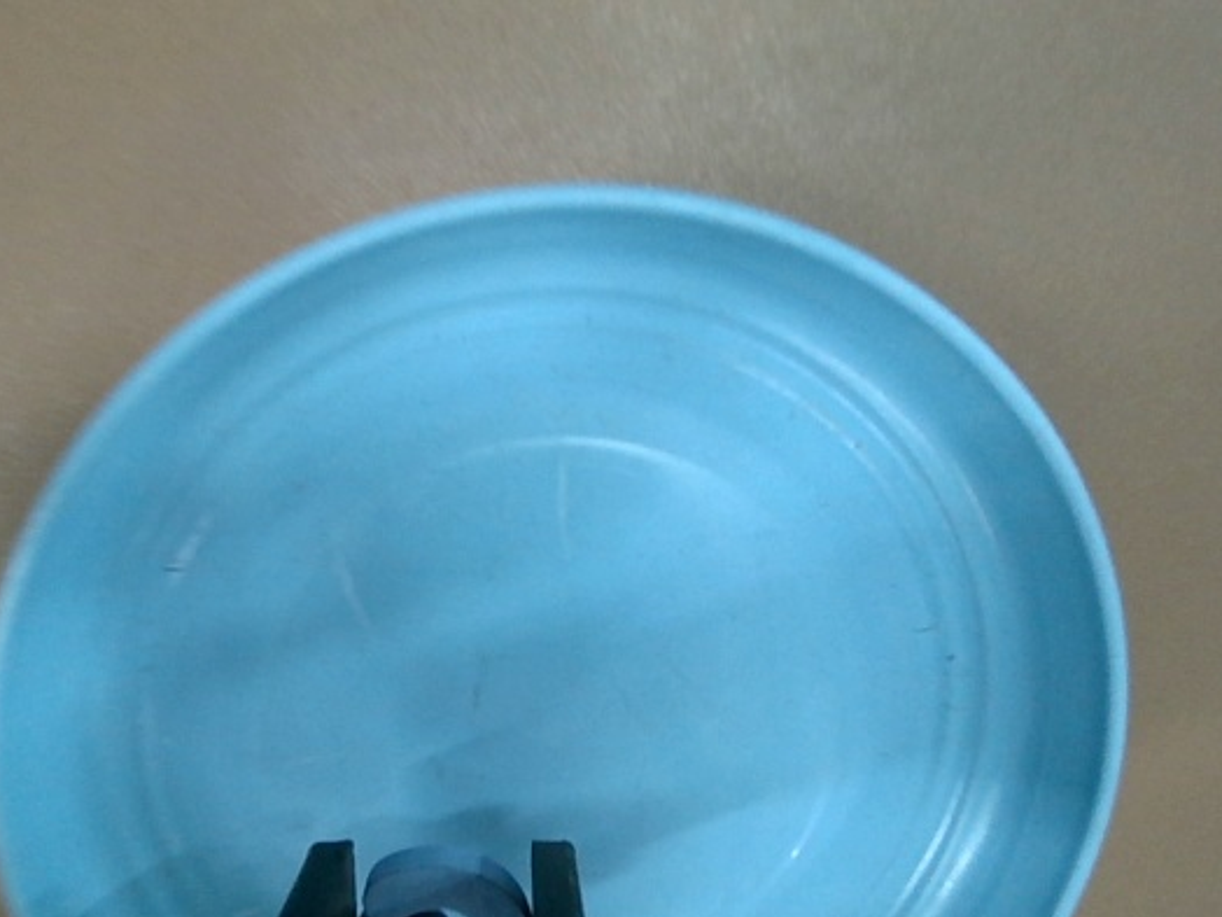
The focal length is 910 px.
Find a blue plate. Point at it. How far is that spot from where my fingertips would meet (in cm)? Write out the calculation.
Where the fingertips would meet: pixel (440, 892), depth ≈ 16.4 cm
Blue plate: pixel (612, 519), depth ≈ 16.4 cm
Ahead = object depth − fingertip depth = 16.4 − 16.4 = 0.0 cm
Right of the fingertips ≈ 3.1 cm
Down from the fingertips ≈ -6.8 cm
Straight-line distance = √(ahead² + right² + down²) = √(0.0² + 3.1² + (-6.8)²) = 7.5 cm
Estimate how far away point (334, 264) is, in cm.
13.4
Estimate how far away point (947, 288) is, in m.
0.16
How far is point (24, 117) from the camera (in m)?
0.15
